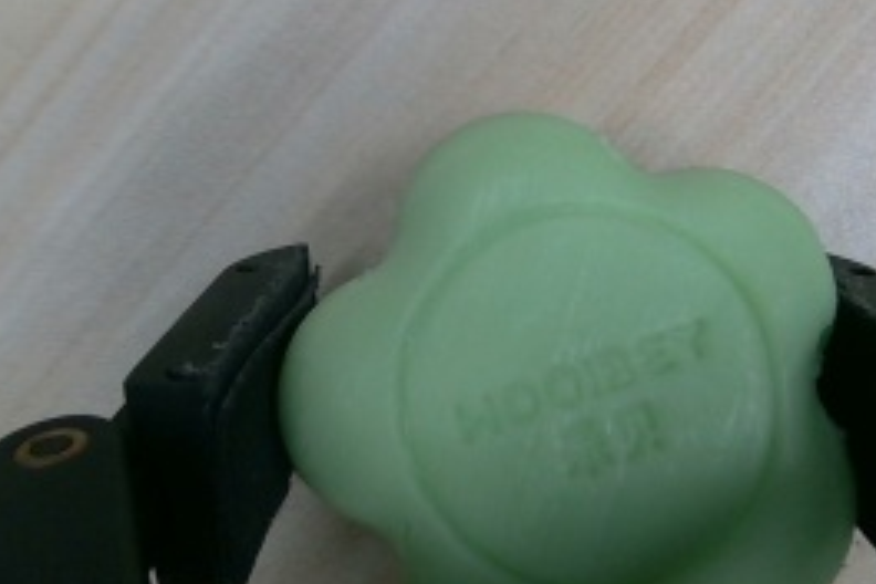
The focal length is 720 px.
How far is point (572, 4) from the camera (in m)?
0.112
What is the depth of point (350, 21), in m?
0.112
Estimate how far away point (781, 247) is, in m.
0.078
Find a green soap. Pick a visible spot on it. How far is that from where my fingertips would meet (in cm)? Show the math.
Where the fingertips would meet: pixel (542, 297), depth ~ 11.4 cm
Green soap: pixel (552, 413), depth ~ 7.2 cm
Forward = object depth - fingertip depth = 7.2 - 11.4 = -4.2 cm
Right of the fingertips ~ -0.2 cm
Down from the fingertips ~ 0.9 cm
Total distance = sqrt(forward**2 + right**2 + down**2) = sqrt((-4.2)**2 + (-0.2)**2 + 0.9**2) = 4.3 cm
